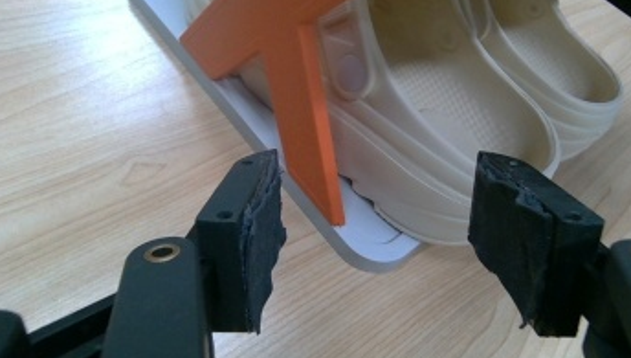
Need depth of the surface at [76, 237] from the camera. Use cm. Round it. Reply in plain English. The surface at [76, 237] is at a depth of 17 cm.
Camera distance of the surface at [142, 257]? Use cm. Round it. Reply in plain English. Seen from the camera, the surface at [142, 257] lies at a depth of 7 cm.
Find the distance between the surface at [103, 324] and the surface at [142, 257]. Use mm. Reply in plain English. As the crow flies, the surface at [103, 324] to the surface at [142, 257] is 12 mm.
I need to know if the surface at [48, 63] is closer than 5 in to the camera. no
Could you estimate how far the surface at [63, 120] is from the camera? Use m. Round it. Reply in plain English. The estimated depth of the surface at [63, 120] from the camera is 0.20 m.
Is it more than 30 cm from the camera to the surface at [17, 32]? no
